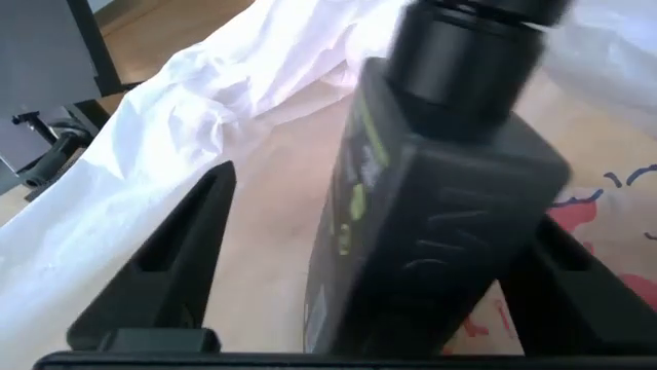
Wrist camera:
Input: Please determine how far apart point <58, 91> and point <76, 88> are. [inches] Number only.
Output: 1.7
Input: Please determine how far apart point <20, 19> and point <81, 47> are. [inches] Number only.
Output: 3.9
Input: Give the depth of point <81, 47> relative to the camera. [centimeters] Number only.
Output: 24.0
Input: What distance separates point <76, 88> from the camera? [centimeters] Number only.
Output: 27.0
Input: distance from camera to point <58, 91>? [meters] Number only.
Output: 0.294
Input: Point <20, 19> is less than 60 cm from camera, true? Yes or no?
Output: Yes.
